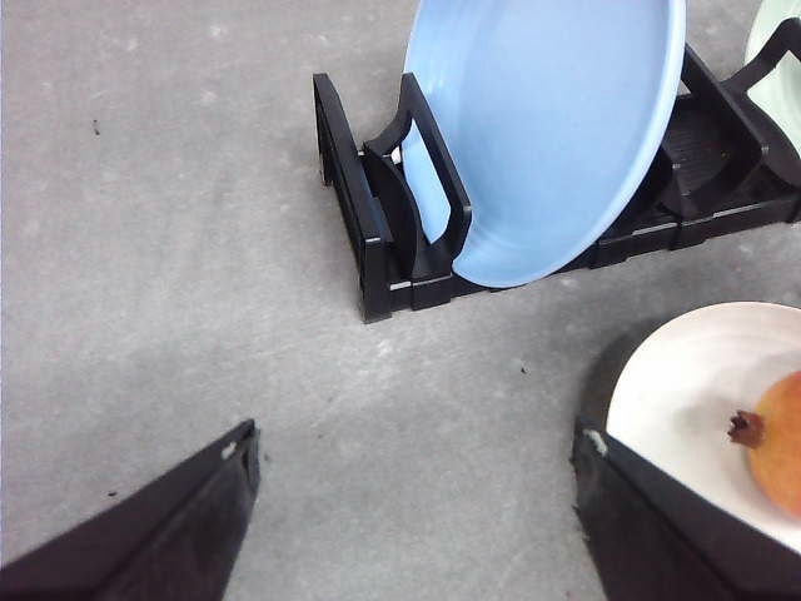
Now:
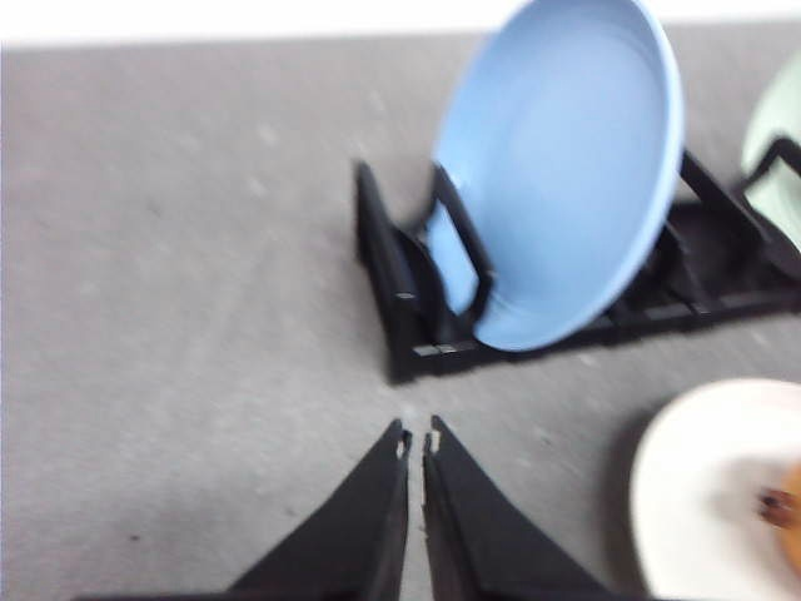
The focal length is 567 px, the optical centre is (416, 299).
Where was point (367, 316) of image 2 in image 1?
[337, 245]
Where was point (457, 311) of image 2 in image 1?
[433, 240]
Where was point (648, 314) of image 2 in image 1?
[636, 234]
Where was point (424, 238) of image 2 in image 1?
[399, 158]
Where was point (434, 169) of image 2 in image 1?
[406, 81]
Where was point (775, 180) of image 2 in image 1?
[780, 72]
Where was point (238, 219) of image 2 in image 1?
[190, 138]
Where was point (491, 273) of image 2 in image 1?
[467, 208]
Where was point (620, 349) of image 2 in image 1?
[601, 269]
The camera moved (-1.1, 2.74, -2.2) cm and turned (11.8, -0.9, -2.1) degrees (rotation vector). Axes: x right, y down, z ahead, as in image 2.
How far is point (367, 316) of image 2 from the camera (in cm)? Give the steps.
Same point in image 1: (337, 245)
Lens distortion: small
With the camera's turn undone = (337, 245) rotated by (-11.8, 0.9, 2.1) degrees = (346, 359)
Shift in y = 359 - 316 = 43 px
Pixels from centre = 359 - 299 = 60 px
Depth = (focal length * move down - pixels from centre * move ahead) / shift = (567 * 2.74 - 60 * (-2.2)) / 43 = (1553.58 - (-132)) / 43 = 1685.58 / 43 = 39.2 cm
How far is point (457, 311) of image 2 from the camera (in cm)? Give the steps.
Same point in image 1: (433, 240)
Lens distortion: small
With the camera's turn undone = (433, 240) rotated by (-11.8, 0.9, 2.1) degrees = (442, 358)
Shift in y = 358 - 311 = 47 px
Pixels from centre = 358 - 299 = 59 px
Depth = (focal length * move down - pixels from centre * move ahead) / shift = (567 * 2.74 - 59 * (-2.2)) / 47 = (1553.58 - (-129.8)) / 47 = 1683.38 / 47 = 35.8 cm
